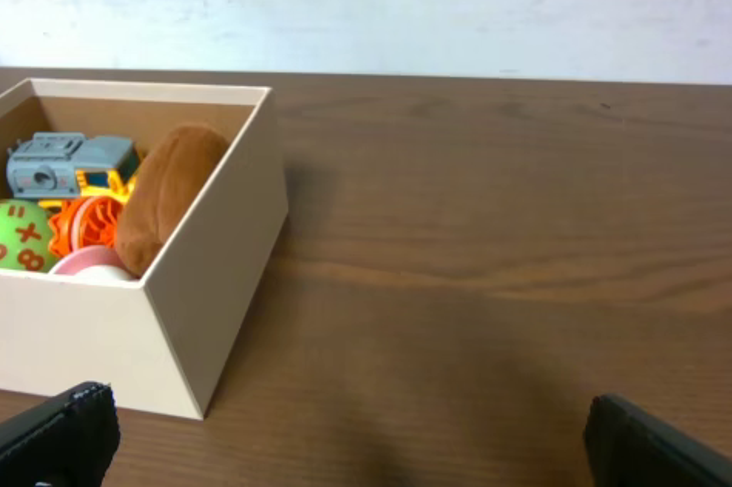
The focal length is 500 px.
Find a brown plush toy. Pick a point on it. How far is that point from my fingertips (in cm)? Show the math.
Where the fingertips would meet: pixel (345, 429), depth: about 9.5 cm
Brown plush toy: pixel (177, 165), depth: about 29.1 cm
Ahead = object depth - fingertip depth = 29.1 - 9.5 = 19.6 cm
Right of the fingertips: about -9.8 cm
Down from the fingertips: about -8.2 cm
Distance = sqrt(ahead^2 + right^2 + down^2) = sqrt(19.6^2 + (-9.8)^2 + (-8.2)^2) = 23.4 cm
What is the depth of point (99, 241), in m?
0.31
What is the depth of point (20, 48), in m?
0.64
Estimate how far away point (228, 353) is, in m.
0.30
